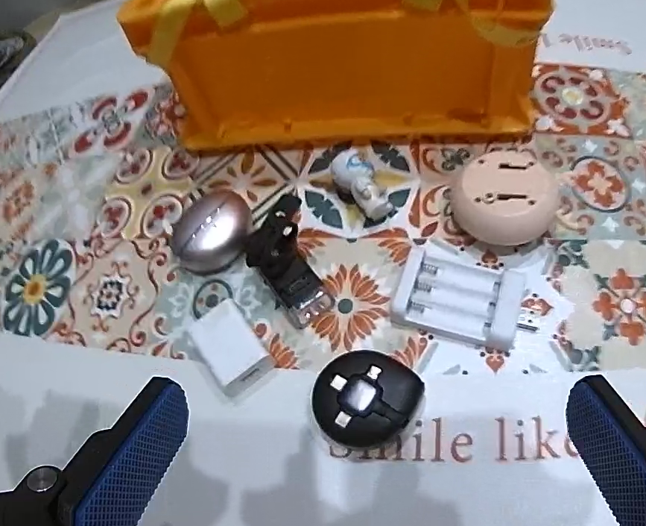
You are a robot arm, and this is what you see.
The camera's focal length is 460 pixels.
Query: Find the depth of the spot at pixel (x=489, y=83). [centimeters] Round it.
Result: 29 centimeters
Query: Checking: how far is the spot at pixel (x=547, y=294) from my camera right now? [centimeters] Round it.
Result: 26 centimeters
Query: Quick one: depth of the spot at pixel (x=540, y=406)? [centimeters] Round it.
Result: 23 centimeters
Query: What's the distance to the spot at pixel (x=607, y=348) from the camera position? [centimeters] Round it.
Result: 24 centimeters
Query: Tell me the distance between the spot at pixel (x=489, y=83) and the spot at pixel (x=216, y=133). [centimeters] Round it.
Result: 22 centimeters
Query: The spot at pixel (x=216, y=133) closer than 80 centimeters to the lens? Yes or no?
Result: yes
